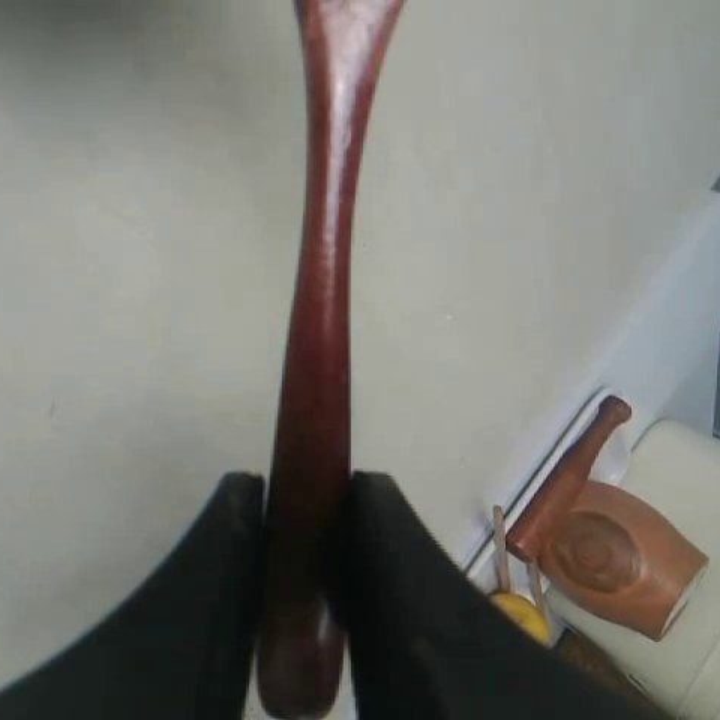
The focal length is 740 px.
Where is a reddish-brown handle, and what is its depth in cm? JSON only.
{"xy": [530, 533], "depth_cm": 56.0}
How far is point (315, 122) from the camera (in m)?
0.107
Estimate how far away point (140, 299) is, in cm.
24.2
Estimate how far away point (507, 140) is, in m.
0.360
